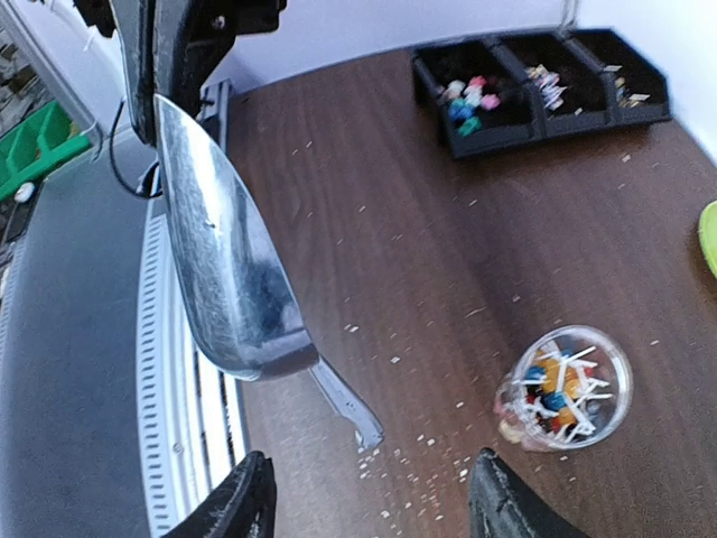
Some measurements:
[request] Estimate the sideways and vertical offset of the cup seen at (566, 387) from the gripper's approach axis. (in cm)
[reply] right: 15.2 cm and down: 9.8 cm
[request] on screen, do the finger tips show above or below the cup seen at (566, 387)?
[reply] below
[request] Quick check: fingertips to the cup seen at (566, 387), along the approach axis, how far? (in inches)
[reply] 5.2 in
